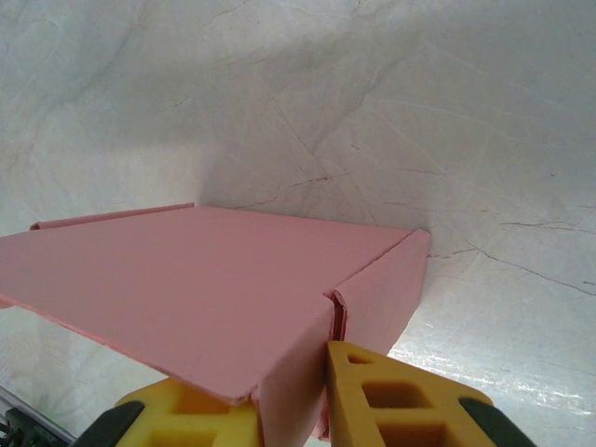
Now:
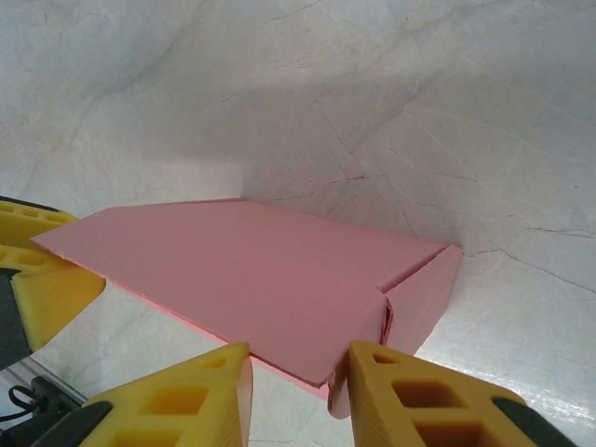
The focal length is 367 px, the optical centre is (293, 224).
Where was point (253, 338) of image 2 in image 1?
moved
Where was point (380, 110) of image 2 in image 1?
[338, 103]
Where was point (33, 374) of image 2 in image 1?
[8, 406]
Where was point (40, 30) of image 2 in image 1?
out of view
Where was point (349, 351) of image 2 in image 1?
on the gripper
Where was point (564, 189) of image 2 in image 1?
[540, 178]
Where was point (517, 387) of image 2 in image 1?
[504, 398]
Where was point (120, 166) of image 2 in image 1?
[78, 181]
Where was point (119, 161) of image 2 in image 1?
[77, 176]
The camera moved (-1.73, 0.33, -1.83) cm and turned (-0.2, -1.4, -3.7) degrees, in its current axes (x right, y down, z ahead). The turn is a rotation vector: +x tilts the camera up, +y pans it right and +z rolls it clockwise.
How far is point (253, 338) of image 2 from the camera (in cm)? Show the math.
Same point in image 1: it moved, so can't triangulate
Estimated depth ≈ 9.2 cm
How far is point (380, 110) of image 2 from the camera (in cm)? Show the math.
Same point in image 1: (338, 103)
Lens distortion: small
Corrected for the turn = (338, 103) rotated by (0.2, 1.4, 3.7) degrees = (355, 105)
Parallax in x = 355 - 380 = -25 px
Pixels from centre = 355 - 293 = 62 px
Depth = (focal length · move right - pixels from centre · move ahead) / parallax = (367 · (-1.73) - 62 · (-1.83)) / (-25) = (-634.91 - (-113.46)) / (-25) = -521.45 / (-25) = 20.9 cm
